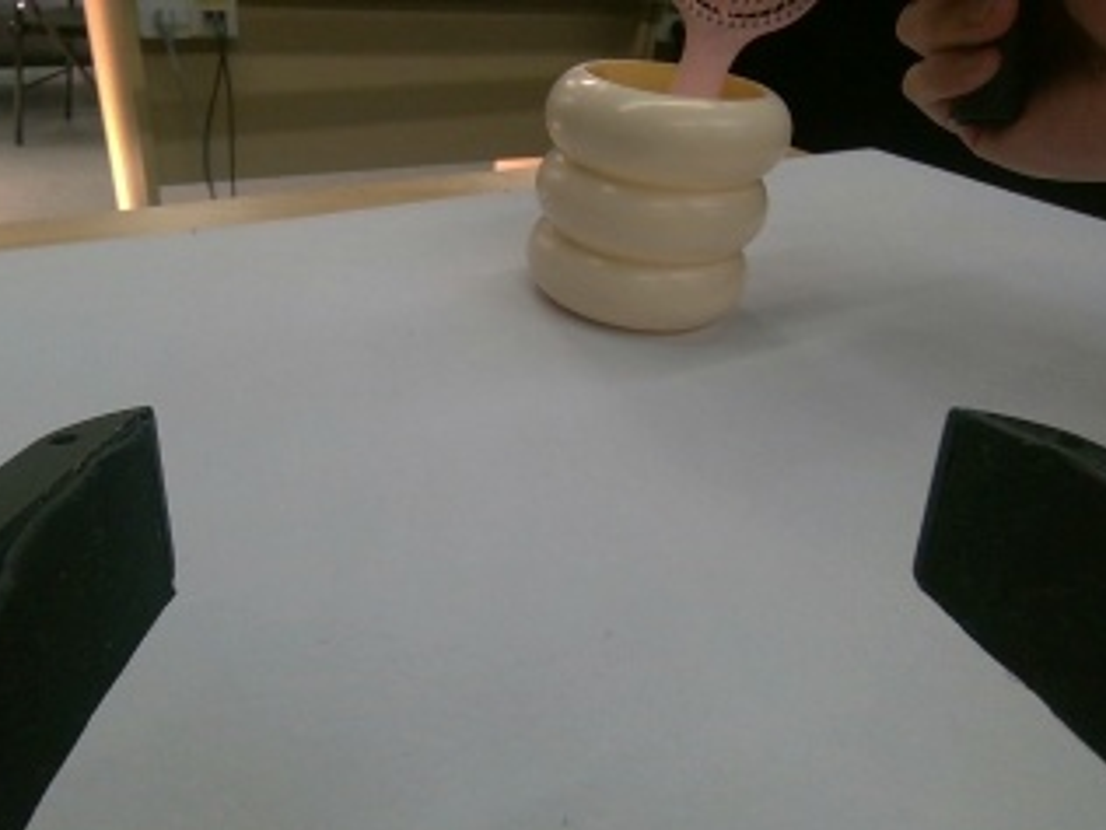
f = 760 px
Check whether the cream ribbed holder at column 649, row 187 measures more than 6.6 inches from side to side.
No
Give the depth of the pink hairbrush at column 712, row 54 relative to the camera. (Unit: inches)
Its depth is about 12.4 inches.
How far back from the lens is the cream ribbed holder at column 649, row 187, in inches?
That's 12.0 inches.
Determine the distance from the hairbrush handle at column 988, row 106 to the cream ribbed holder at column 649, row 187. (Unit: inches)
It's about 5.3 inches.
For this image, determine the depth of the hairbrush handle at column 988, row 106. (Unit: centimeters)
That's 29.5 centimeters.
